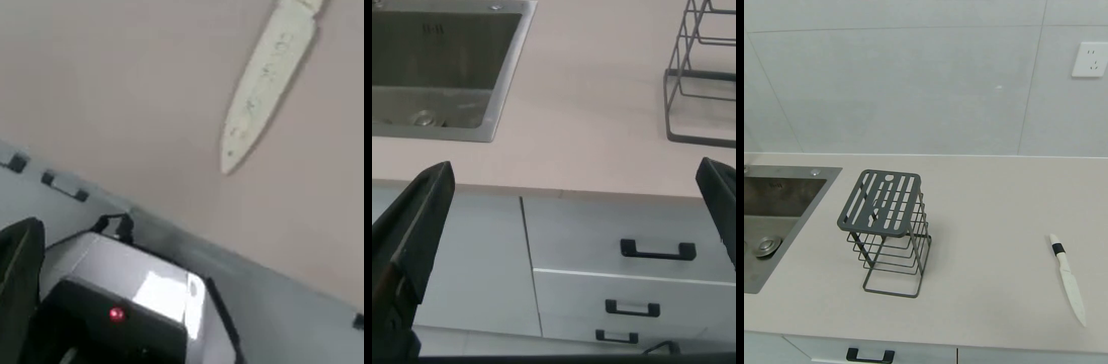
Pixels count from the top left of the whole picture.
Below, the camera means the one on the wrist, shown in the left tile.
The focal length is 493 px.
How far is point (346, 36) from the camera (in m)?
0.27
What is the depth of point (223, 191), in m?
0.28
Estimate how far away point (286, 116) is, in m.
0.27
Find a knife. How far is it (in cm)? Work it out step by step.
Position in the image: (268, 81)
Endpoints: (249, 62), (291, 81)
Span in pixels = sqrt((291 - 249)^2 + (81 - 62)^2) = 46 px
Real span: about 2.6 cm
Depth = focal length * real span / span in pixels = 493 * 2.6 / 46 = 27.9 cm
